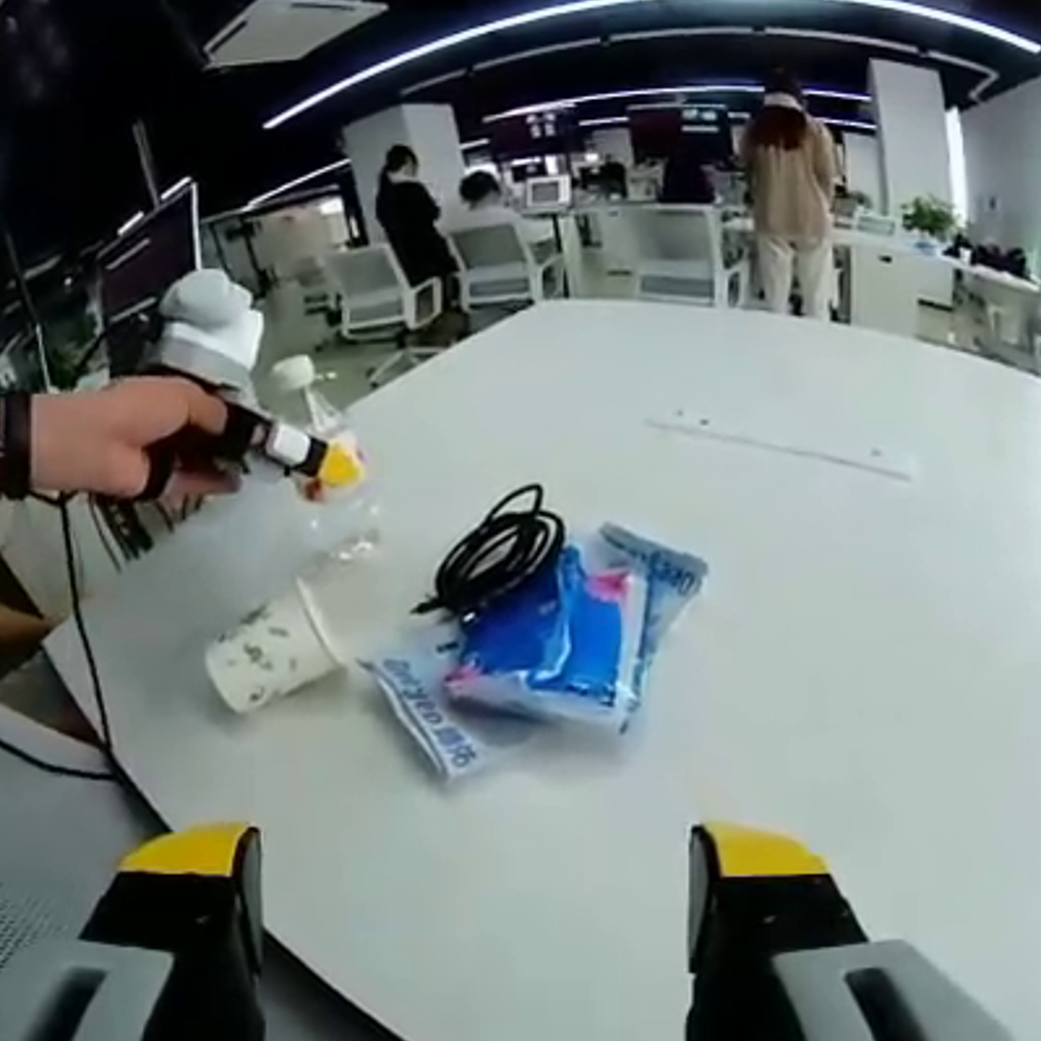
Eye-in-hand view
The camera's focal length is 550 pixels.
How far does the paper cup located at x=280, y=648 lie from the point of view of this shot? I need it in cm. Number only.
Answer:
32.5
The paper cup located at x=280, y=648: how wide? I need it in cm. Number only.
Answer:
5.3
